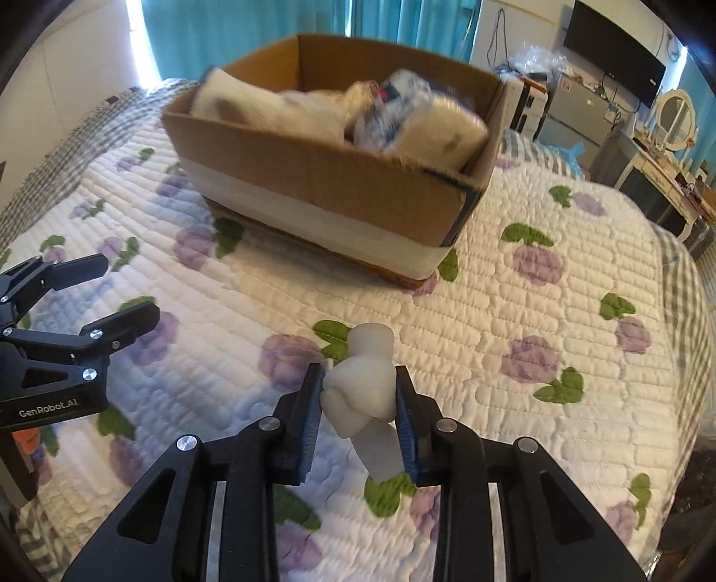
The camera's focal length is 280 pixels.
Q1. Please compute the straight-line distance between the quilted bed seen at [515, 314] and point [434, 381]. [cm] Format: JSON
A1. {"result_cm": 8.3}

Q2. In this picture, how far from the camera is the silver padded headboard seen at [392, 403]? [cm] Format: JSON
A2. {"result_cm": null}

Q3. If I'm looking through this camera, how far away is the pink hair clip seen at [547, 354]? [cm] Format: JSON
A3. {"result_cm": null}

